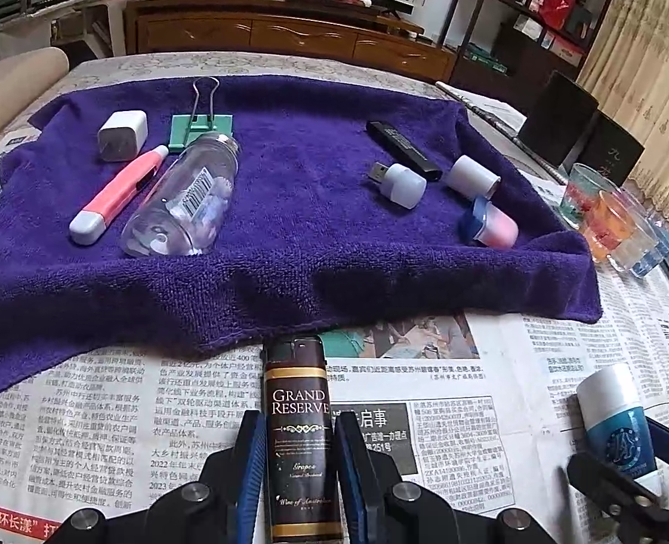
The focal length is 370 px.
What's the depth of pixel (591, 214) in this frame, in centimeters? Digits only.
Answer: 27
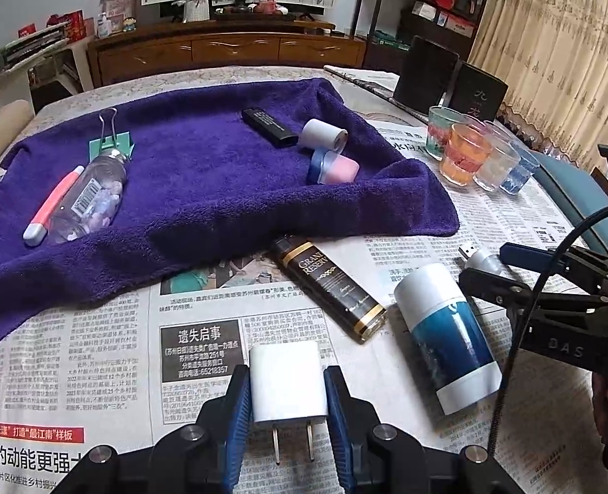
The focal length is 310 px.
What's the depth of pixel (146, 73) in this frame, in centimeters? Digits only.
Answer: 157
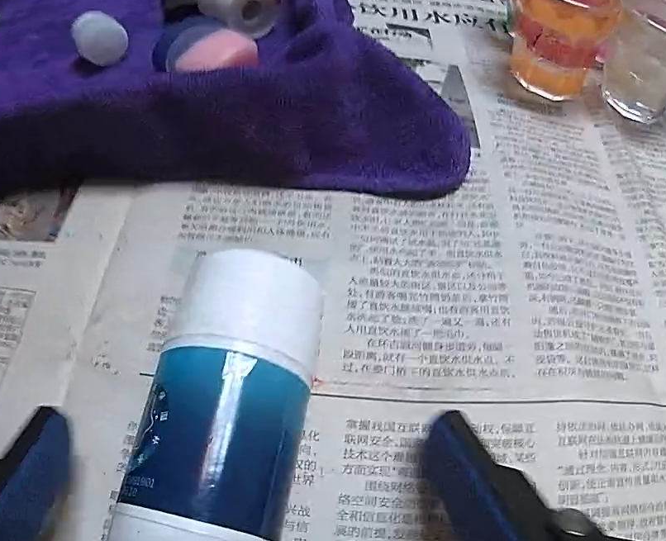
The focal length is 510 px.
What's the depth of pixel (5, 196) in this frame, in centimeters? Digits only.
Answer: 17
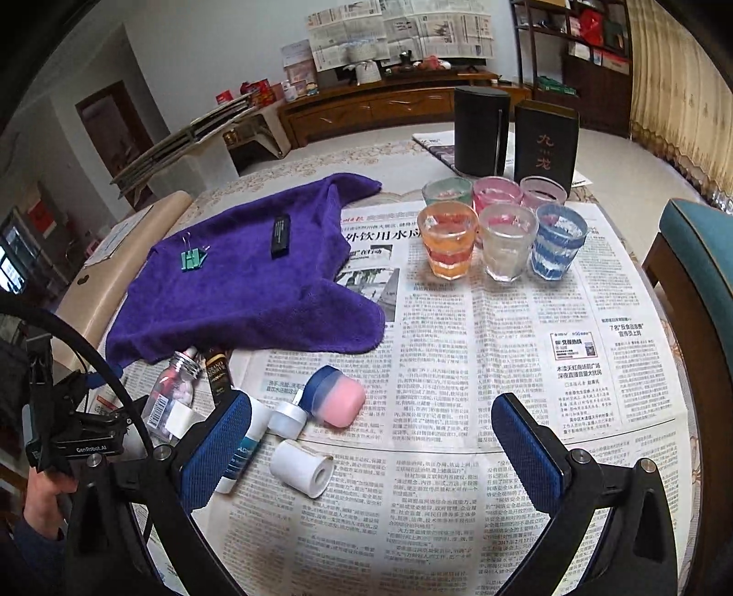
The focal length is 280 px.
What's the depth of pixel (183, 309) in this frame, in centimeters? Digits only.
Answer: 29
